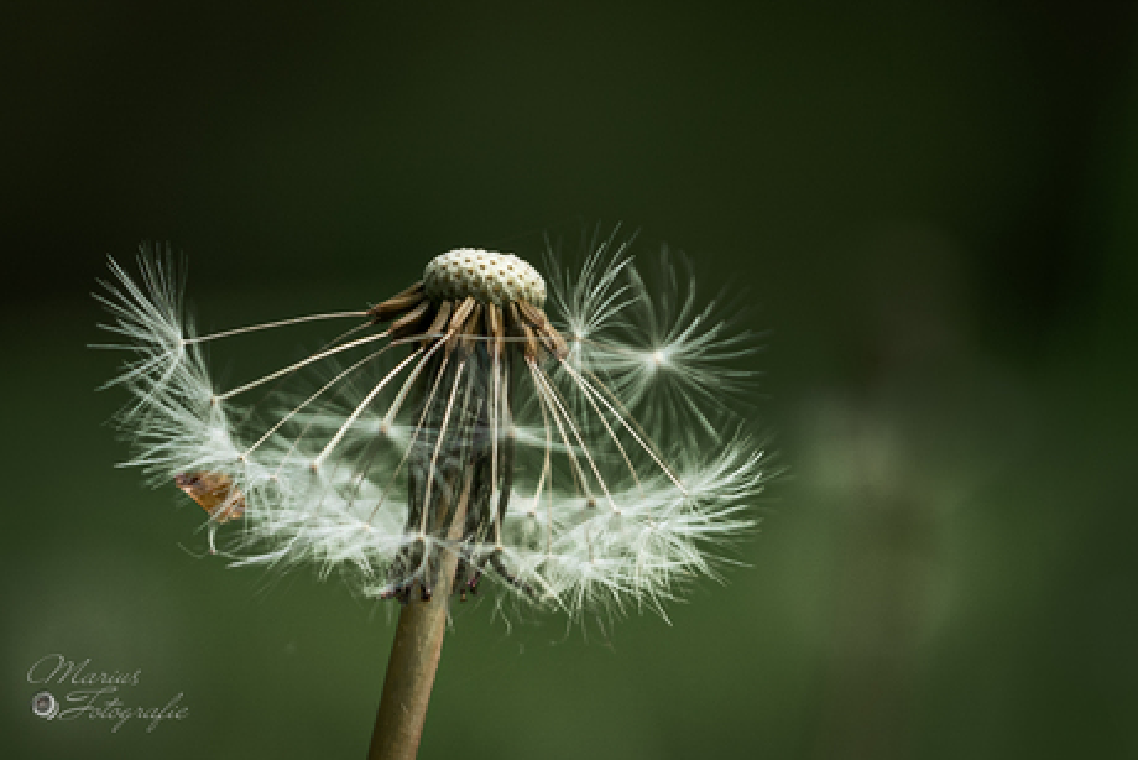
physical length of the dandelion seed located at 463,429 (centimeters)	4.0
